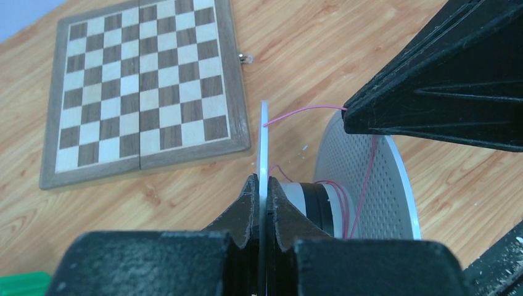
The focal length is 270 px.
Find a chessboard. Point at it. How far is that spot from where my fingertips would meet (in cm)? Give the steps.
Where the fingertips would meet: at (263, 181), depth ≈ 14.9 cm
Chessboard: at (147, 112), depth ≈ 35.8 cm
Forward = object depth − fingertip depth = 35.8 − 14.9 = 20.9 cm
Right of the fingertips ≈ -15.8 cm
Down from the fingertips ≈ -6.9 cm
Distance = √(forward² + right² + down²) = √(20.9² + (-15.8)² + (-6.9)²) = 27.1 cm
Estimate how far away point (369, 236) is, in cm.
15.0
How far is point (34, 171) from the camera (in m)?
0.384
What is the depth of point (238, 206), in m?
0.099
